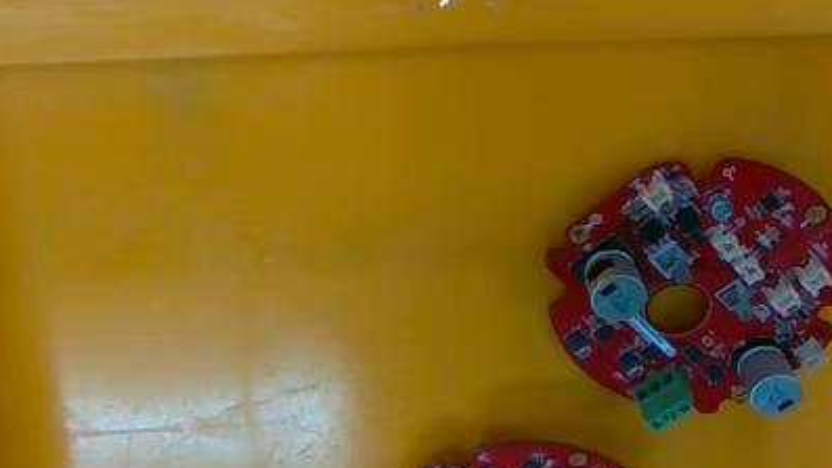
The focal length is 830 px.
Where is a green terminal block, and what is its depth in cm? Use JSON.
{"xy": [667, 397], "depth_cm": 26.3}
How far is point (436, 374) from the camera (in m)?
0.268
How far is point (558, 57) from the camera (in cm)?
23.5
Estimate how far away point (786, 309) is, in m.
0.250
